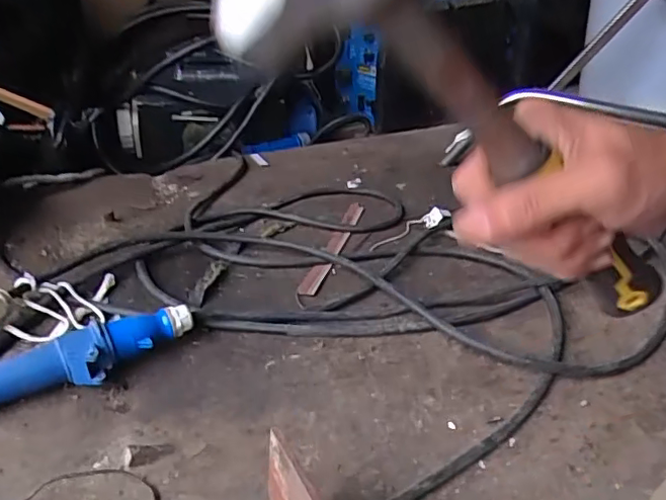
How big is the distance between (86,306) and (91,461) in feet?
0.785

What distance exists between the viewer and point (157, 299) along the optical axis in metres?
0.723

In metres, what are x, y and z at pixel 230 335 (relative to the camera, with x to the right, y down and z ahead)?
(-0.122, 0.102, 0.686)

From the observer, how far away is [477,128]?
0.828 feet

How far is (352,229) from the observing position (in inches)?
36.48

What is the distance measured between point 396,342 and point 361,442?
0.519 feet

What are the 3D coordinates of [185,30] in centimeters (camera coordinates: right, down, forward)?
(-40.2, -59.7, 156.8)

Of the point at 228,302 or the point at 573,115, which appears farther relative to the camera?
the point at 228,302

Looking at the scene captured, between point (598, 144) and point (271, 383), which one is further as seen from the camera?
point (271, 383)

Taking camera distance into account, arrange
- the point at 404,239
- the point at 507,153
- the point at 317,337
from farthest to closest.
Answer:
the point at 404,239 → the point at 317,337 → the point at 507,153

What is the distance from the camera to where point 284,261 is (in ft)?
2.741

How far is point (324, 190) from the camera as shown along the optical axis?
1.064 m

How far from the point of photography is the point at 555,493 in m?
0.506

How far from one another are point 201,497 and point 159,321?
0.720ft

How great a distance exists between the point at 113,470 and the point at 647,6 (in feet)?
4.167

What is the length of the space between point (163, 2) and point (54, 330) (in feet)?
3.634

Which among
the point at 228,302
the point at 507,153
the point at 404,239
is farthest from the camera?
the point at 404,239

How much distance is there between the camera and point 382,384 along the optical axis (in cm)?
61.9

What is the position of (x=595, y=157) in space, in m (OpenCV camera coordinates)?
(0.117, -0.041, 0.256)

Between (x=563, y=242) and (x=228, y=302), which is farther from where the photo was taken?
(x=228, y=302)

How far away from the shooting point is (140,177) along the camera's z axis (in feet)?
3.664

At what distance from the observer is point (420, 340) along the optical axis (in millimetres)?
684

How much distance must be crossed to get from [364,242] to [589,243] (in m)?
0.617
